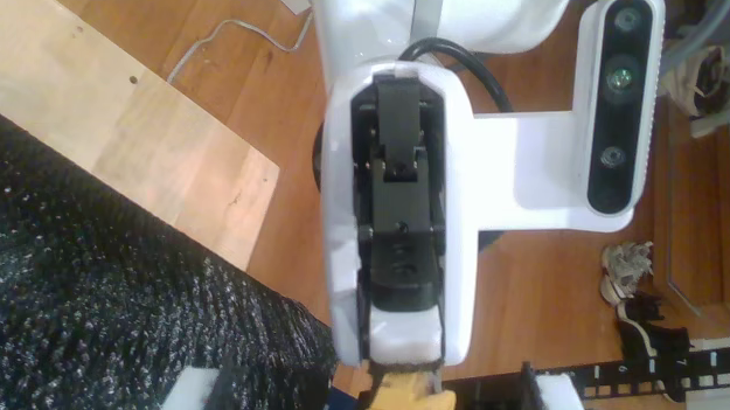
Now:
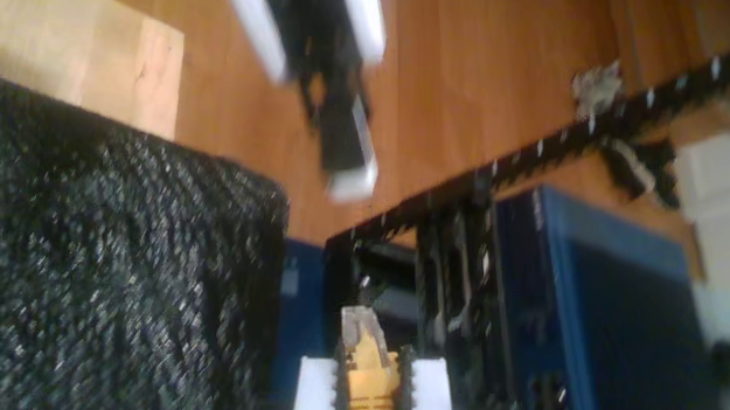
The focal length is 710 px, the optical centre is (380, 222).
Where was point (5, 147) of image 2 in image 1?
[112, 265]
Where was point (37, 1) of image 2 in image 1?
[163, 119]
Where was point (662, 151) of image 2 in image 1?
[677, 340]
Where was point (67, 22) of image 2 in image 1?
[183, 142]
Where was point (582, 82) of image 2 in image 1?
[612, 254]
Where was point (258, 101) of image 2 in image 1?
[306, 207]
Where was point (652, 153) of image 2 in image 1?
[665, 338]
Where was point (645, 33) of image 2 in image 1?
[682, 223]
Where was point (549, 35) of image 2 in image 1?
hidden
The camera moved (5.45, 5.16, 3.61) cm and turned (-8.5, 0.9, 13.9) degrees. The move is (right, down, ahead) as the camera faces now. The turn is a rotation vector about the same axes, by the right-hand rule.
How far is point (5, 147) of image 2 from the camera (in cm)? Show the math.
Match in image 1: (112, 265)
Lens distortion: small
With the camera's turn undone = (112, 265) rotated by (8.5, -0.9, -13.9) degrees = (106, 225)
Shift in x = 106 − 5 = 101 px
Pixels from centre = 106 − 380 = -274 px
Depth = (focal length × move right − pixels from centre × move ahead) ÷ shift = (710 × 5.45 − (-274) × 3.61) ÷ 101 = (3869.5 − (-989.14)) ÷ 101 = 4858.64 ÷ 101 = 48.1 cm
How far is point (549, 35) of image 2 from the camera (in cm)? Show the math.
Match in image 1: hidden, so can't triangulate
Estimated depth ≈ 321.6 cm
